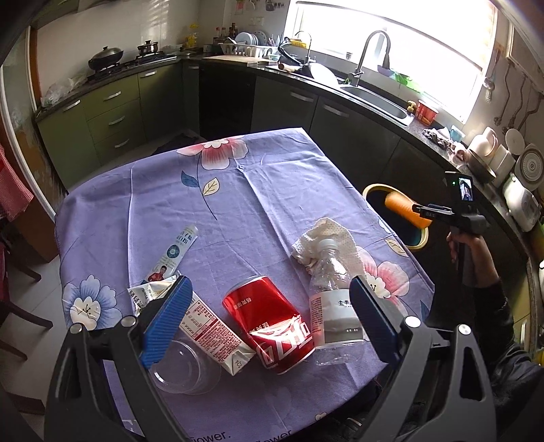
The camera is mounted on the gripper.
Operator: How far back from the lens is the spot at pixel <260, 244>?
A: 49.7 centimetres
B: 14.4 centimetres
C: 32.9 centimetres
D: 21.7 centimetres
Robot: C
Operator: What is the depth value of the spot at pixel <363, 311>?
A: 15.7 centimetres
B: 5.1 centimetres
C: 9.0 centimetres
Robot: C
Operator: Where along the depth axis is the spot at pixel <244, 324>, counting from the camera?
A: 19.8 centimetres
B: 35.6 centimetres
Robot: A
